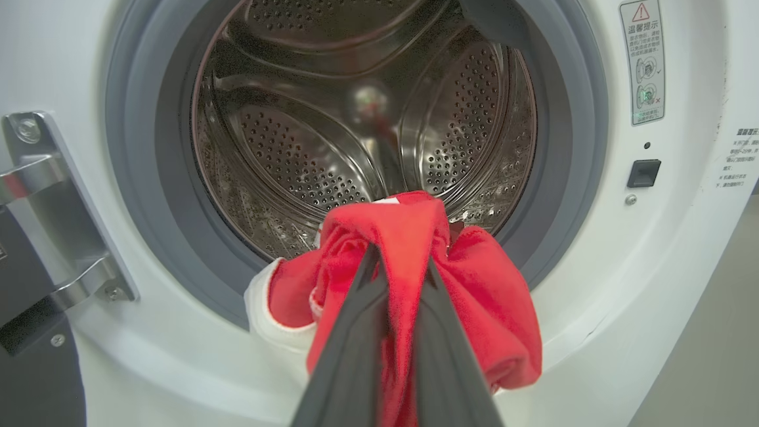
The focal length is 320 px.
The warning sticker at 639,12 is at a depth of one hundred ninety-one millimetres.
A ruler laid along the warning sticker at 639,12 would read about eighty millimetres.
